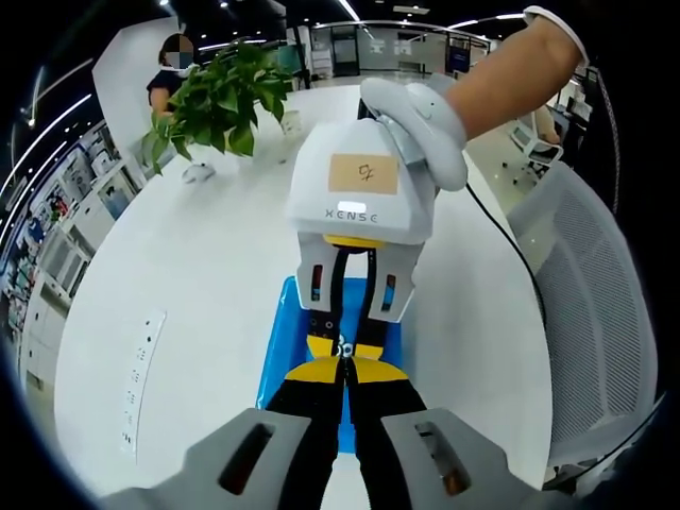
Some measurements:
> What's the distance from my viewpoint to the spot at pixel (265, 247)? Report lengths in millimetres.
339
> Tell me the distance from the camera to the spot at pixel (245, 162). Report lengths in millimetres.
523
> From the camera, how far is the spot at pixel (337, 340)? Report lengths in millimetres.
165
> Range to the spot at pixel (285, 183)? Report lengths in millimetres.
447
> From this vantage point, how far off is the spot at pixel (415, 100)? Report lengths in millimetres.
72
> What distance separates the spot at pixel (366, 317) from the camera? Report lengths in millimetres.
158
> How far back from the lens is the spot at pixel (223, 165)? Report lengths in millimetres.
502
